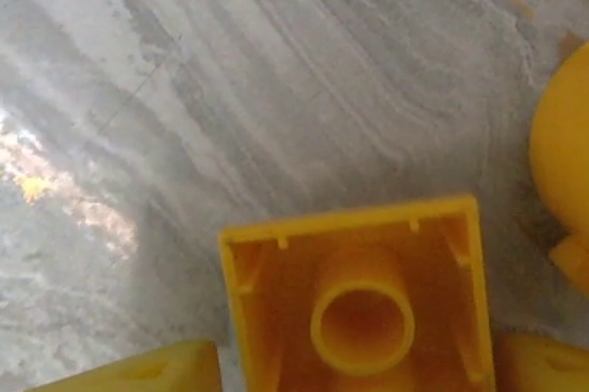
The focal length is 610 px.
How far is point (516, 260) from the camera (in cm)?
9.9
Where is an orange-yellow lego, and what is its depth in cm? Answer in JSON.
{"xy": [360, 306], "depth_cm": 8.5}
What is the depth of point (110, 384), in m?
0.074
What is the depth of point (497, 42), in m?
0.093
